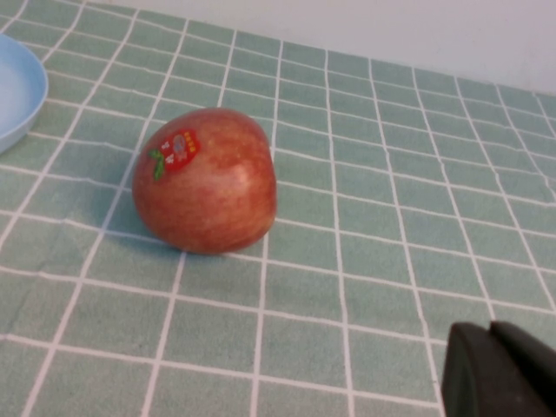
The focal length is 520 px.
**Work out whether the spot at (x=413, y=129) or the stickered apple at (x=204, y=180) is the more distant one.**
The spot at (x=413, y=129).

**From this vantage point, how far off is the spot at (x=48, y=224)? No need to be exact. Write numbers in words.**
Three hundred twenty-two millimetres.

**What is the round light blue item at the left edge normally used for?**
Holding or serving food

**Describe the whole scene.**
A single reddish round fruit sits on a muted green surface crossed by whitish grid lines. Part of a light blue dish is visible at the left edge, and a dark, blurry object, probably part of the gripper, is in the bottom right corner. A plain pale area lies beyond the far edge of the surface.

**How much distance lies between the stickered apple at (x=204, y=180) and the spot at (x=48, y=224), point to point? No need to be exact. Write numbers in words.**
One hundred eleven millimetres.

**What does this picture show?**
It shows a red, apple-like fruit with a small red and green sticker on a green surface with a grid of pale lines.

